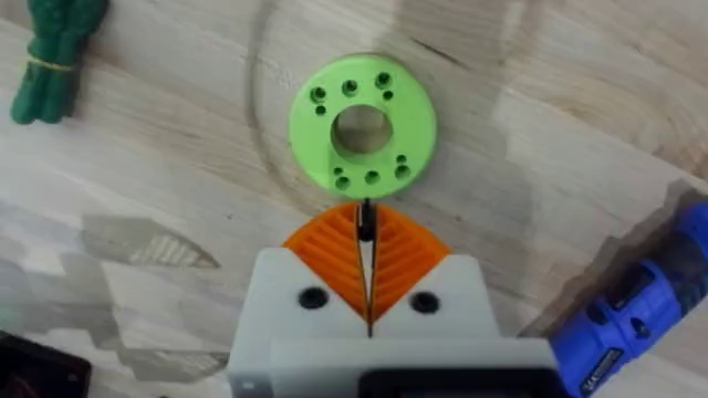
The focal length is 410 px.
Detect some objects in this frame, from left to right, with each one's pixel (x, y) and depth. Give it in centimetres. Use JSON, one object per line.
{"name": "green cable bundle", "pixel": [62, 29], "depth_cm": 22.6}
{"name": "green ring", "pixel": [382, 83], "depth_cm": 23.3}
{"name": "blue electric screwdriver", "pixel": [623, 323], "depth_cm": 27.2}

